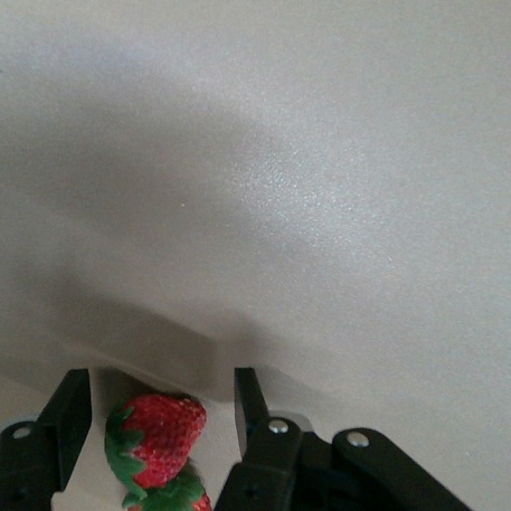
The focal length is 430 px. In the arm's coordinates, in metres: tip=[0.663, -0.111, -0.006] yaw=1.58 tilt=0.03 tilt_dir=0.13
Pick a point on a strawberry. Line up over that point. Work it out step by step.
Strawberry: at (155, 433)
Where the gripper would land: (163, 401)
Error right in the picture ≈ -0.002 m
Error up in the picture ≈ -0.004 m
Picture right, in the arm's axes = (cos(yaw), sin(yaw)) = (cos(1.58), sin(1.58)) = (-0.009, 1.000)
Picture up, in the arm's axes = (-sin(yaw), cos(yaw)) = (-1.000, -0.009)
Move = error right × picture right + error up × picture up = -0.002 × (-0.009, 1.000) + (-0.004) × (-1.000, -0.009) = (0.004, -0.002) m
Goal = tip + move = (0.663, -0.111) + (0.004, -0.002) = (0.667, -0.113) m
Distance to move = √(0.004² + (-0.002)²) = 0.004 m
Already lined up (within 0.02 m)? 0.004 < 0.02, so yes
